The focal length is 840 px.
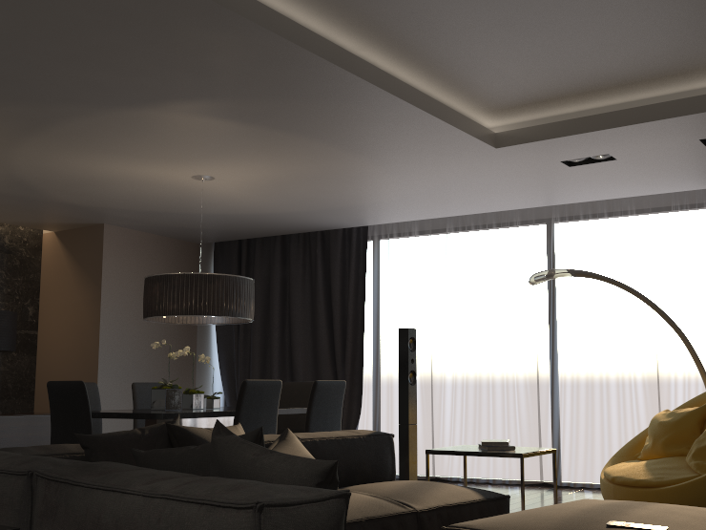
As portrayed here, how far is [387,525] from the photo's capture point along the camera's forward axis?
11.3 feet

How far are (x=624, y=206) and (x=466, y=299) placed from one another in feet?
5.79

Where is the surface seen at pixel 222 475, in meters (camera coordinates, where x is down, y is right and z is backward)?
(0.57, -0.35, -2.31)

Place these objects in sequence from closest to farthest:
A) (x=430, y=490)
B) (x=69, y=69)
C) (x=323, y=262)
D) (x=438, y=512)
(x=438, y=512)
(x=430, y=490)
(x=69, y=69)
(x=323, y=262)

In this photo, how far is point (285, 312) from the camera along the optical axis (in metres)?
9.09

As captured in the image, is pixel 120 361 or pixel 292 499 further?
pixel 120 361

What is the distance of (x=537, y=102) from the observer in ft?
17.2

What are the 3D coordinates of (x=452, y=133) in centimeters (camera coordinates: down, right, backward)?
(-83, 63, -528)

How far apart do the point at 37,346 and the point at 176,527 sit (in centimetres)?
737

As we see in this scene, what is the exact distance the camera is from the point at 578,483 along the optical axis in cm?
737

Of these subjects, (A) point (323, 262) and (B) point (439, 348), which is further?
(A) point (323, 262)

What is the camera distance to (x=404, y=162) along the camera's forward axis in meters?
6.00

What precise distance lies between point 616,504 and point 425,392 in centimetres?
505

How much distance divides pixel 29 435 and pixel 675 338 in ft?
19.1

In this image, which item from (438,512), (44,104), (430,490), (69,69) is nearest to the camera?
(438,512)

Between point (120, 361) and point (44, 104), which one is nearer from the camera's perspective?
point (44, 104)

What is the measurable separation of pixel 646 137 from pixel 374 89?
195 cm

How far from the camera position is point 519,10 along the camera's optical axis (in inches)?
157

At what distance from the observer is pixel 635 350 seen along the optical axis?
7.24m

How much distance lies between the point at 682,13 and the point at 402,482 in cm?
265

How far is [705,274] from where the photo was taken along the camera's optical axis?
23.0 feet

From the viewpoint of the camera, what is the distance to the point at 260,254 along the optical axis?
30.4 ft

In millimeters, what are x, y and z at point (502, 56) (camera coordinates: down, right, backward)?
(-1131, 815, -4537)
